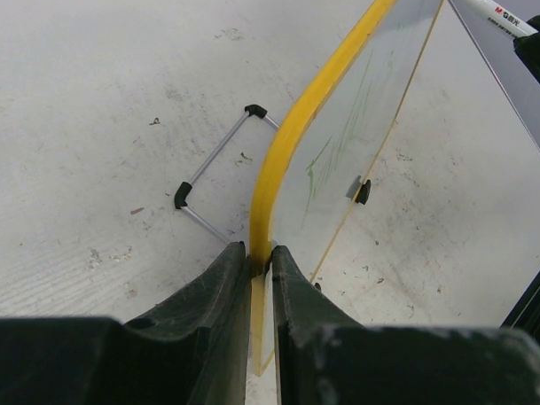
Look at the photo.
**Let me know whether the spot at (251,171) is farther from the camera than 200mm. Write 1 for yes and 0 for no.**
1

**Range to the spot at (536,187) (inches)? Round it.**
The spot at (536,187) has a depth from the camera of 26in.

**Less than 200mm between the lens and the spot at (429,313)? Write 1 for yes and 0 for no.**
0

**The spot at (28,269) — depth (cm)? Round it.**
The spot at (28,269) is at a depth of 29cm.

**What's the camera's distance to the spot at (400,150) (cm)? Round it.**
Along the camera's viewing axis, the spot at (400,150) is 53cm out.

